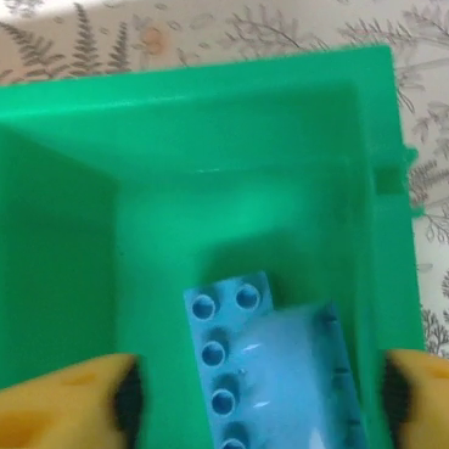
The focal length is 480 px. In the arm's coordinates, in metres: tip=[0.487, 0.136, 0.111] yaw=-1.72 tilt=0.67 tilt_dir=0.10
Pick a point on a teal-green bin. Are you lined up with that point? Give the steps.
Teal-green bin: at (34, 230)
Going straight down, the gripper lands at: (295, 343)
Offset right in the image ~ -0.077 m
Offset up in the image ~ 0.036 m
Image right, in the arm's axes = (cos(yaw), sin(yaw)) = (cos(-1.72), sin(-1.72)) = (-0.149, -0.989)
Image up, in the arm's axes = (-sin(yaw), cos(yaw)) = (0.989, -0.149)
Move = offset right * image right + offset up * image up = -0.077 * (-0.149, -0.989) + 0.036 * (0.989, -0.149) = (0.047, 0.071) m
Goal = tip + move = (0.487, 0.136) + (0.047, 0.071) = (0.534, 0.207) m
Length of the move = sqrt(0.047**2 + 0.071**2) = 0.085 m
Lined up (within 0.02 m)? 0.085 >= 0.02, so no
